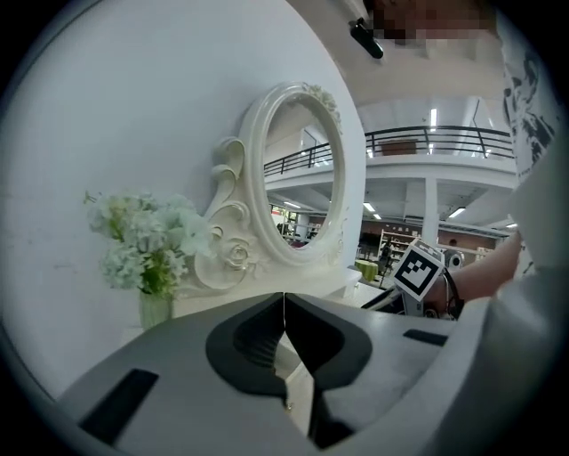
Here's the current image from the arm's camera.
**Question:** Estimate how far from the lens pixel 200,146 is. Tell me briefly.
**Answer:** It's 23.2 cm away.

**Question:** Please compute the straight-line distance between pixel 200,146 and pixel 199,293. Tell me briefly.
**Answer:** Best guess: 30.1 cm.

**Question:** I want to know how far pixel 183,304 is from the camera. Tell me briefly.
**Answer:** Maybe 19.5 cm.

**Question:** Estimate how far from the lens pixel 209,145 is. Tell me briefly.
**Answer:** Close to 24.4 cm.

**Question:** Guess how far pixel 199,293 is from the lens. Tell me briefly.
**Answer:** Roughly 22.4 cm from the viewpoint.

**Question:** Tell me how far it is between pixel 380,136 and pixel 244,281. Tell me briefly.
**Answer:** That's roughly 419.9 cm.

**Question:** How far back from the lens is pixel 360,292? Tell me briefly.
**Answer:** It's roughly 58.2 cm from the lens.

